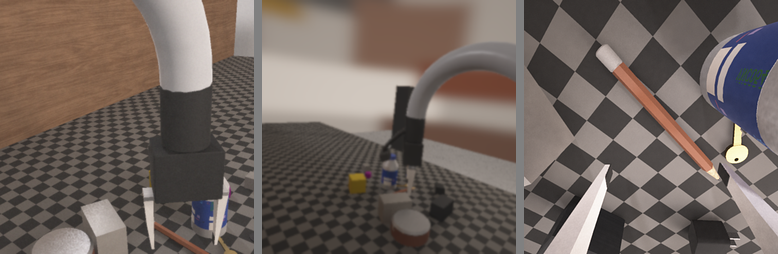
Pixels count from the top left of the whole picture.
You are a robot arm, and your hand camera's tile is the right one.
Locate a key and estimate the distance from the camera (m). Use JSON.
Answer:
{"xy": [735, 147], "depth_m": 0.128}

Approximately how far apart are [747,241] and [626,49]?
255mm

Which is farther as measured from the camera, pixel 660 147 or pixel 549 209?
pixel 549 209

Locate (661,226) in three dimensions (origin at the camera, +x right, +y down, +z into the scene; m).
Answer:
(0.012, 0.117, 0.176)

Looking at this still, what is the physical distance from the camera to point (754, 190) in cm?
15.2

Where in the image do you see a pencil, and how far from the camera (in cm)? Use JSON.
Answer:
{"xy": [654, 107], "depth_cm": 10.7}

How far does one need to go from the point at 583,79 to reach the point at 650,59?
0.165 ft

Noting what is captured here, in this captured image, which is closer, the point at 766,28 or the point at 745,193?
the point at 766,28

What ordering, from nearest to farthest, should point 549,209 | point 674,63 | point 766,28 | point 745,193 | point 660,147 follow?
point 766,28
point 745,193
point 674,63
point 660,147
point 549,209

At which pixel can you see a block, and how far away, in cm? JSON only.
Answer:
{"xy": [601, 233], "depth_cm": 14.3}

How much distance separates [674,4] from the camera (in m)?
0.091

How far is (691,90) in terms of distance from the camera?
0.112 m

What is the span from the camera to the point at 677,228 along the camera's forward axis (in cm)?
17.8

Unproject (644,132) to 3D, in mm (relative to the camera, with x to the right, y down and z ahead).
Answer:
(-5, 4, 126)

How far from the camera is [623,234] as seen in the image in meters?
0.182

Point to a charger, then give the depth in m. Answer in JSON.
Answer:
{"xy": [710, 237], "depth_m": 0.152}

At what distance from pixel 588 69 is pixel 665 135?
0.077 meters

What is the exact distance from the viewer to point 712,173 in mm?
132

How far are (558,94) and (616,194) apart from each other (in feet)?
0.359

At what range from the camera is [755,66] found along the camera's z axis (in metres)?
0.052

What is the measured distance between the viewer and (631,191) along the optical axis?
0.154 metres
